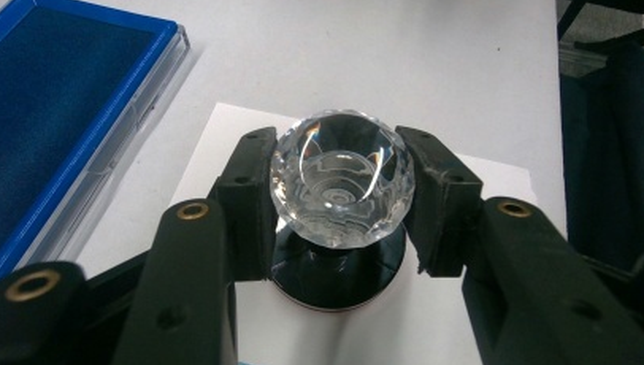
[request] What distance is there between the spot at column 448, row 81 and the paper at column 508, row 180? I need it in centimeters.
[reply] About 5.9 centimeters, straight-line.
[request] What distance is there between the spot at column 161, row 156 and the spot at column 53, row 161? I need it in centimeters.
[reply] About 3.9 centimeters, straight-line.
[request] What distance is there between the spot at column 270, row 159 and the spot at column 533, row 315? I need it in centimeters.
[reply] About 6.6 centimeters, straight-line.
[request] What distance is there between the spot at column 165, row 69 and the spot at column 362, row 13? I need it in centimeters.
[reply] About 11.3 centimeters, straight-line.
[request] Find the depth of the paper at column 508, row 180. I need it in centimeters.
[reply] I'd estimate 15.3 centimeters.
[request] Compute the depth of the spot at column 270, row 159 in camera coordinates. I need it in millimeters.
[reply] The spot at column 270, row 159 sits about 92 millimeters away.
